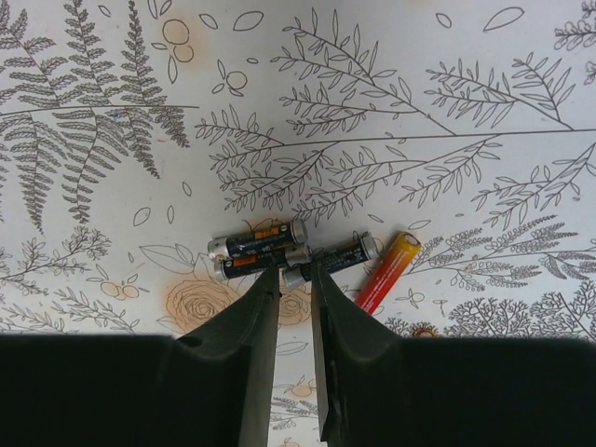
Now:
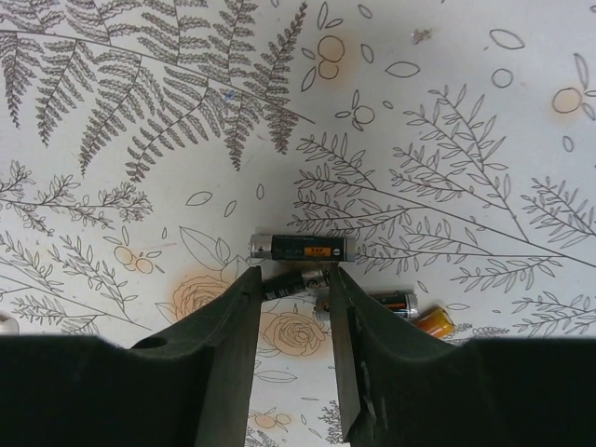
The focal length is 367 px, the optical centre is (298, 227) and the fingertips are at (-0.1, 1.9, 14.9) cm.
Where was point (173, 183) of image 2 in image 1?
[114, 212]
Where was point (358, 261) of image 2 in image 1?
[303, 217]
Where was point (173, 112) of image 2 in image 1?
[80, 149]
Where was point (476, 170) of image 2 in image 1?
[367, 86]
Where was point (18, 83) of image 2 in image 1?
out of view
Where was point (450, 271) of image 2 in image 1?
[394, 193]
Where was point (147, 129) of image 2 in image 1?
[69, 174]
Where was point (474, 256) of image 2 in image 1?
[409, 170]
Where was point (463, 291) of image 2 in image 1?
[416, 207]
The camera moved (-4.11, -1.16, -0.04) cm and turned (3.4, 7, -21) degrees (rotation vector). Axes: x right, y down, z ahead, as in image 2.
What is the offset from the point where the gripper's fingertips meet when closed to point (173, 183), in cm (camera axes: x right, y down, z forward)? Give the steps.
In image 1: (114, 212)
Lens distortion: small
With the camera's turn undone = (114, 212) rotated by (-3.4, -7, 21) degrees = (72, 155)
Disparity in x = 72 - 173 = -101 px
Pixels from centre = 72 - 298 = -226 px
Depth = (focal length * move right - pixels from centre * move ahead) / disparity = (367 * (-4.11) - (-226) * (-0.04)) / (-101) = (-1508.37 - 9.04) / (-101) = -1517.41 / (-101) = 15.0 cm
Right of the camera = (x - centre x) * depth / focal length = (173 - 298) * 15.0 / 367 = -5.1 cm
Down from the camera = (y - centre y) * depth / focal length = (183 - 227) * 15.0 / 367 = -1.8 cm
Offset = (right, down, depth) - fingertips = (-5.1, -1.8, 15.0) - (-0.1, 1.9, 14.9) = (-5.0, -3.7, 0.1) cm
Between the fingers? no
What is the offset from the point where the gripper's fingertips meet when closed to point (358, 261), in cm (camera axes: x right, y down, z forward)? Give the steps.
In image 1: (303, 217)
Lens distortion: small
With the camera's turn undone = (303, 217) rotated by (-3.4, -7, 21) degrees = (258, 233)
Disparity in x = 258 - 358 = -100 px
Pixels from centre = 258 - 298 = -40 px
Depth = (focal length * move right - pixels from centre * move ahead) / disparity = (367 * (-4.11) - (-40) * (-0.04)) / (-100) = (-1508.37 - 1.6) / (-100) = -1509.97 / (-100) = 15.1 cm
Right of the camera = (x - centre x) * depth / focal length = (358 - 298) * 15.1 / 367 = 2.5 cm
Down from the camera = (y - centre y) * depth / focal length = (261 - 227) * 15.1 / 367 = 1.4 cm
Offset = (right, down, depth) - fingertips = (2.5, 1.4, 15.1) - (-0.1, 1.9, 14.9) = (2.6, -0.5, 0.2) cm
Between the fingers? maybe
